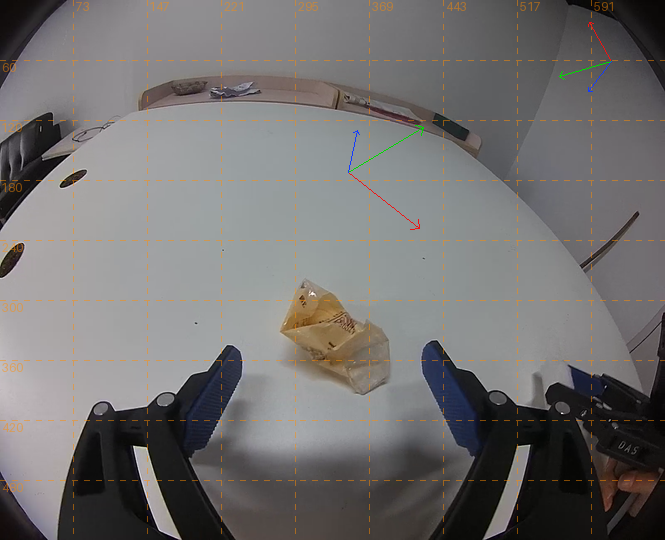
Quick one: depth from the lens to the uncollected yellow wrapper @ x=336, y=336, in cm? about 12.3 centimetres
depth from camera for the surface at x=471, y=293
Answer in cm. about 21.7 centimetres
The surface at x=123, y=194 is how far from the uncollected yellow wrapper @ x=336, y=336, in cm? about 28.7 centimetres
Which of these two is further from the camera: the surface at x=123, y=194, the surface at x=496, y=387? the surface at x=123, y=194
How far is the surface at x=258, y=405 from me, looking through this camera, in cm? about 11.7 centimetres
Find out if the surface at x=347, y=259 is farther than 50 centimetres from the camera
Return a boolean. false
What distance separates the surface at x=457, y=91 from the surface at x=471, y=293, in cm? about 158.3 centimetres
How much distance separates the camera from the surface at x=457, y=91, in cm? about 112.3 centimetres
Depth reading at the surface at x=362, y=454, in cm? about 10.9 centimetres
